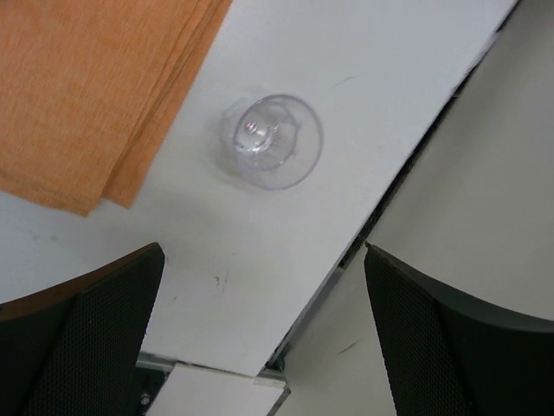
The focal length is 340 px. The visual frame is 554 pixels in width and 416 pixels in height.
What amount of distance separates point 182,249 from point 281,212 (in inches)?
5.02

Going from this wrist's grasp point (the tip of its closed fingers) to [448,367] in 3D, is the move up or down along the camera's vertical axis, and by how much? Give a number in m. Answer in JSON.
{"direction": "down", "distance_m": 0.019}

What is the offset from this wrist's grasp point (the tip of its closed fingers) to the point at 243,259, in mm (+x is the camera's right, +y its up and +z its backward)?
(-36, -42, -281)

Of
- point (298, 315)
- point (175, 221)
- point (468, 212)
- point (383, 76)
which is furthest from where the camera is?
point (298, 315)

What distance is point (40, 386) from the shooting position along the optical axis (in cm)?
7.3

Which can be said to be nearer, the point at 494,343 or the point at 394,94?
the point at 494,343

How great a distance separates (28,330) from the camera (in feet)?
0.23

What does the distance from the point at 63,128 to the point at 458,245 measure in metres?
0.45

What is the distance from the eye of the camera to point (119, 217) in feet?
1.16

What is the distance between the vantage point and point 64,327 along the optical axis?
0.08 metres

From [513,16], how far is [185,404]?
729 mm

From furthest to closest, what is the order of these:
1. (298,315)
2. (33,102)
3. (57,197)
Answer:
(298,315)
(57,197)
(33,102)

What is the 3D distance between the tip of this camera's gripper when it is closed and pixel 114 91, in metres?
0.23

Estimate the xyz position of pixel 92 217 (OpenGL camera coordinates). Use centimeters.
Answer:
(-18.9, -0.4, -34.4)

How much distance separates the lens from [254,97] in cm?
35.8

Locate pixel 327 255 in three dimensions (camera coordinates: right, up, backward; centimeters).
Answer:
(7.1, -5.9, -47.9)

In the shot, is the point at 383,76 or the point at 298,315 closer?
the point at 383,76

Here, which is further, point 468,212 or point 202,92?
point 468,212

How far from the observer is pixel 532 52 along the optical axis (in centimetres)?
44.1

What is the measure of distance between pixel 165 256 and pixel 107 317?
0.984 ft

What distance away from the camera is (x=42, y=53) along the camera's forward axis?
0.27 metres

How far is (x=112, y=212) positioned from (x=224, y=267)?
14.6cm

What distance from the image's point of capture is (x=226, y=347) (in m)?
0.47

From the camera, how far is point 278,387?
1.798ft

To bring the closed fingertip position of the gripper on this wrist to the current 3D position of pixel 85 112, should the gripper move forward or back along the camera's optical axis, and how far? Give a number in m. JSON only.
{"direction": "forward", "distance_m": 0.140}

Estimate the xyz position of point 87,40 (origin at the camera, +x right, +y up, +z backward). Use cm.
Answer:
(-15.7, 14.3, -27.8)

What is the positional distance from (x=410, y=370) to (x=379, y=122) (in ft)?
1.24
